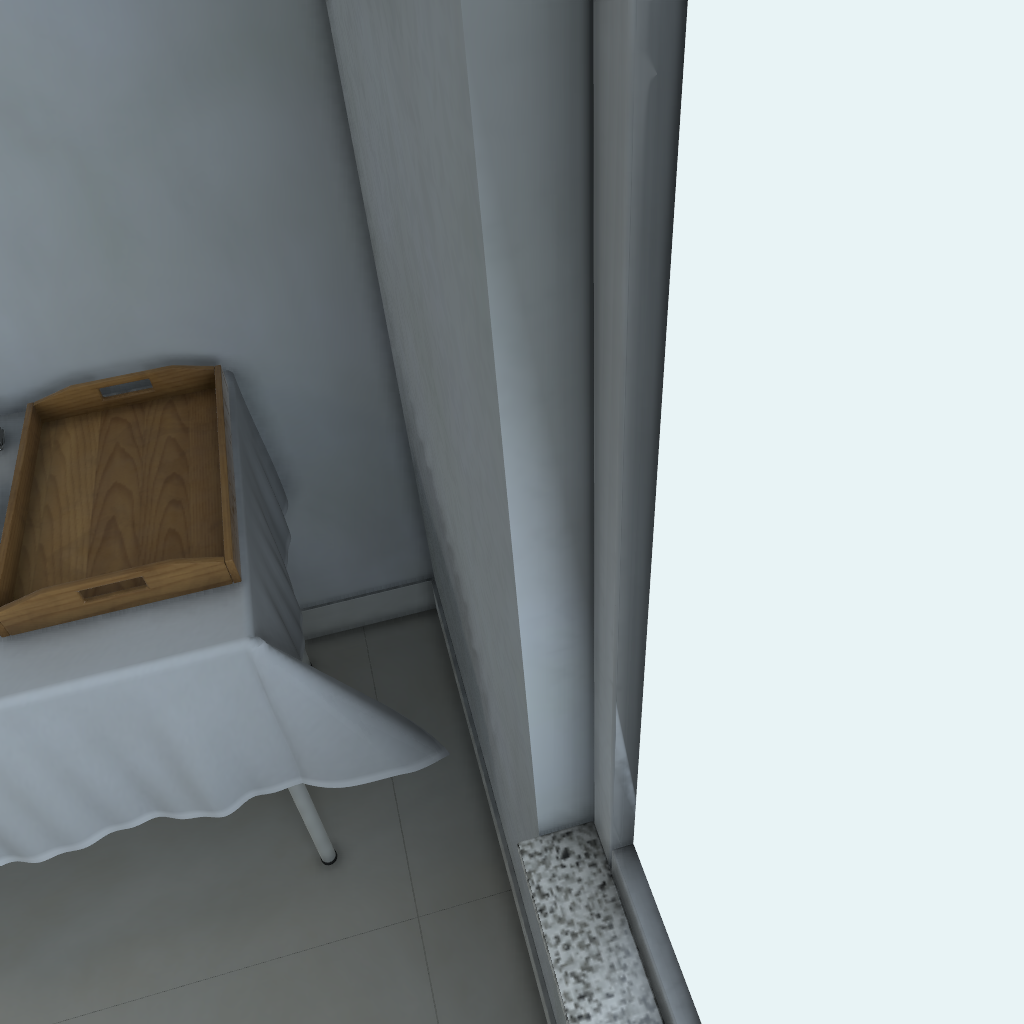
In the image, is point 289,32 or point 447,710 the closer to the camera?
point 289,32

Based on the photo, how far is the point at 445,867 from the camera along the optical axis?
1702 millimetres

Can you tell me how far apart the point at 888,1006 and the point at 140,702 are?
1.000m

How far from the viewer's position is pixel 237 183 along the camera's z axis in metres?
1.378

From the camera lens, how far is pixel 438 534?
1522 millimetres

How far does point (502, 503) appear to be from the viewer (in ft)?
2.120

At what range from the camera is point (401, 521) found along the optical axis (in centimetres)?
193.9

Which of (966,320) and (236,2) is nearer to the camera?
(966,320)

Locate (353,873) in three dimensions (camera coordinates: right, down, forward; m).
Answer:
(-0.295, 0.674, 1.705)

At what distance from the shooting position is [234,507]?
131.1 cm

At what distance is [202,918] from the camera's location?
166.4 centimetres

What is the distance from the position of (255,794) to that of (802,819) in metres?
1.076

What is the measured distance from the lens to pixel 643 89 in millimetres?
397

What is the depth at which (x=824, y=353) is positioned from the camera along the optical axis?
0.334 meters

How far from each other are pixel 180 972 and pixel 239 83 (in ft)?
4.774

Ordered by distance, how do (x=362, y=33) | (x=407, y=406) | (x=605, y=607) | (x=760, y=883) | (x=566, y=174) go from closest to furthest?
(x=566, y=174) < (x=760, y=883) < (x=605, y=607) < (x=362, y=33) < (x=407, y=406)

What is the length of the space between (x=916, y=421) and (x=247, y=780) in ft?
4.045

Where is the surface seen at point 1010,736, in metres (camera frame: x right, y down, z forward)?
(0.152, 0.068, 0.278)

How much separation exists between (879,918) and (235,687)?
961mm

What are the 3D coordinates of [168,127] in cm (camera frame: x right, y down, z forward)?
(-48.8, -54.7, 130.1)

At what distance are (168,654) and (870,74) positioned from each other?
1.076 m

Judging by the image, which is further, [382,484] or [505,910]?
[382,484]

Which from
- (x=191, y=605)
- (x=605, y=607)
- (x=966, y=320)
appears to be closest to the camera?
(x=966, y=320)
